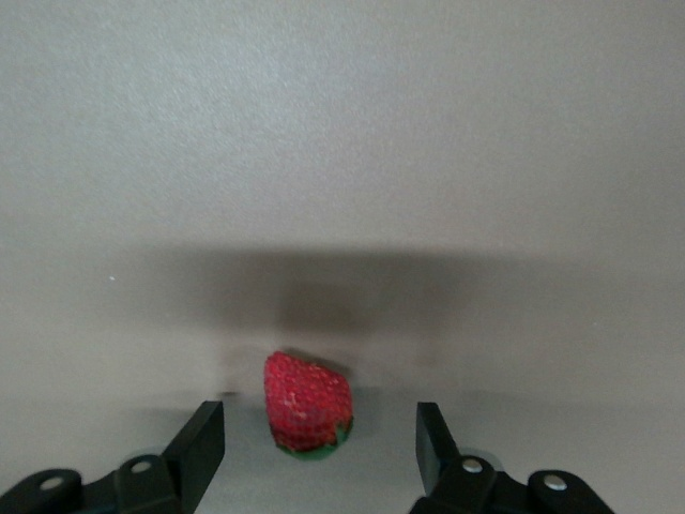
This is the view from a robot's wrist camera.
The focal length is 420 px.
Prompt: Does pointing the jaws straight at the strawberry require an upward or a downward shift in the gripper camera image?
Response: up

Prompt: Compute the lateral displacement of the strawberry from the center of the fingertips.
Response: left 0.002 m

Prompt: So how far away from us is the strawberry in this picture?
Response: approx. 0.136 m

